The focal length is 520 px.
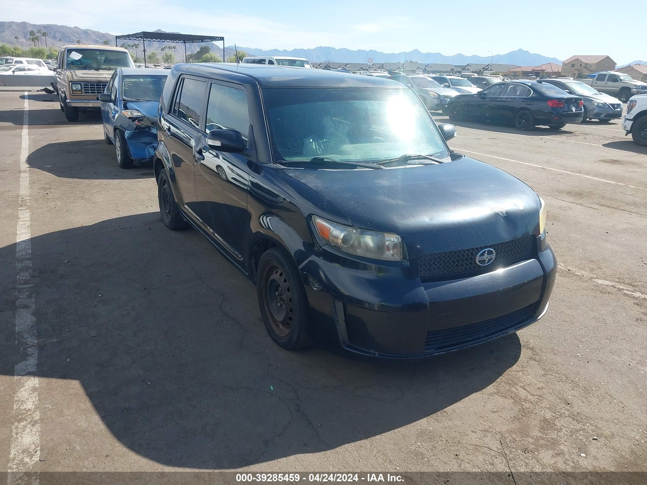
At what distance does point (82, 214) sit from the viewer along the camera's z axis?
708 cm

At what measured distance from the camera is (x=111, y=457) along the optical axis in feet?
9.12

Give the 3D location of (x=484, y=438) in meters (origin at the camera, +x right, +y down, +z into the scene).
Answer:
(0.92, 1.12, 2.97)

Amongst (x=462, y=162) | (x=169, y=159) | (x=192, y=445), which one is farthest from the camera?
(x=169, y=159)

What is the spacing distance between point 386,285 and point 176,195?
3461 mm

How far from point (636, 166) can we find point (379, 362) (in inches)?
403

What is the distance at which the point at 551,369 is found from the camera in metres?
3.64

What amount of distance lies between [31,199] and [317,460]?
6.77 m

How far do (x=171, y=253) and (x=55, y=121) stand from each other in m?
13.3

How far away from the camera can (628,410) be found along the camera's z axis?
321 cm

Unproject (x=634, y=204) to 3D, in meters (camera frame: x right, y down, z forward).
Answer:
(4.74, -0.58, 7.92)

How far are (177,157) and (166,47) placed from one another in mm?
67367

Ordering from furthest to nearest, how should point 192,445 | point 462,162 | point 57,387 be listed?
1. point 462,162
2. point 57,387
3. point 192,445

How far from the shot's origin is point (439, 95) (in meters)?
22.5

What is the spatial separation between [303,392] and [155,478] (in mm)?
1039

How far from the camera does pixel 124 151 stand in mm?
9664

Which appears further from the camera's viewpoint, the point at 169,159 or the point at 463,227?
the point at 169,159

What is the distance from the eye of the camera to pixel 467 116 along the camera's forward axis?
19.4 metres

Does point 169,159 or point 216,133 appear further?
point 169,159

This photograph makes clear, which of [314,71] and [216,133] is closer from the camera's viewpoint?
[216,133]

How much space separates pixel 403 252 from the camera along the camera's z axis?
312cm

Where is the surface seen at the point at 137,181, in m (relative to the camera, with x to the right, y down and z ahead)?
(-3.23, -1.05, 9.00)

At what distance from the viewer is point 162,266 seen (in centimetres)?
536
